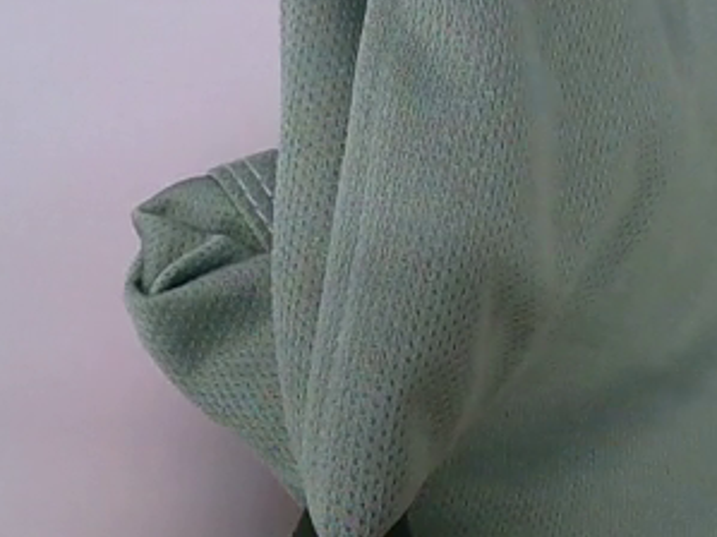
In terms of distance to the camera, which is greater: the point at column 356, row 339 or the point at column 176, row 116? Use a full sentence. Between the point at column 356, row 339 and the point at column 176, row 116, the more distant from the lens is the point at column 176, row 116.
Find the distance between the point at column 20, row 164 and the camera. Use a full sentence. In camera coordinates, the point at column 20, row 164 has a depth of 30.3 cm.
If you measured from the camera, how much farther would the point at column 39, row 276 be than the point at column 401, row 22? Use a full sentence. Compared with the point at column 401, row 22, the point at column 39, row 276 is farther from the lens by 19.9 cm.
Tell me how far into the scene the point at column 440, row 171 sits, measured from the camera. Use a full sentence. From the viewpoint of this photo, the point at column 440, row 171 is 10.5 cm away.
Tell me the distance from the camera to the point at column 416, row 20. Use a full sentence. Looking through the camera, the point at column 416, row 20 is about 10.8 cm away.
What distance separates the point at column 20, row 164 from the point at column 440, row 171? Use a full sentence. In the real scene, the point at column 20, row 164 and the point at column 440, row 171 are separated by 22.9 cm, point to point.
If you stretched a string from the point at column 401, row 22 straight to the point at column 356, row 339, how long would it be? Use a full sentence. The Euclidean distance from the point at column 401, row 22 to the point at column 356, row 339 measures 3.5 cm.
